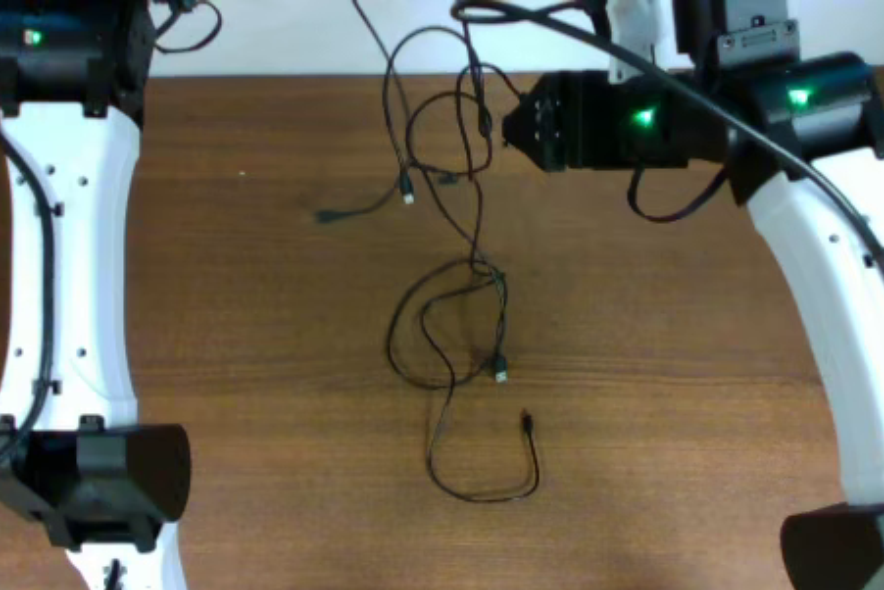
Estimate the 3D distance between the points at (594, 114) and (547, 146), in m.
0.04
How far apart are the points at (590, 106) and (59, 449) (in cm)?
41.0
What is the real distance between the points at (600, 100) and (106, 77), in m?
0.32
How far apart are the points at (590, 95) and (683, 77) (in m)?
0.06
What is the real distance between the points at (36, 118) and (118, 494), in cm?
21.2
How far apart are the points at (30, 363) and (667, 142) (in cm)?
41.2
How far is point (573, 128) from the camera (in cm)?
63.2
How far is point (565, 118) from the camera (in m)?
0.63
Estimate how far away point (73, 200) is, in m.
0.48
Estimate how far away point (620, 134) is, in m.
0.61
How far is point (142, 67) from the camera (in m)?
0.52
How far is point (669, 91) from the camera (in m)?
0.58
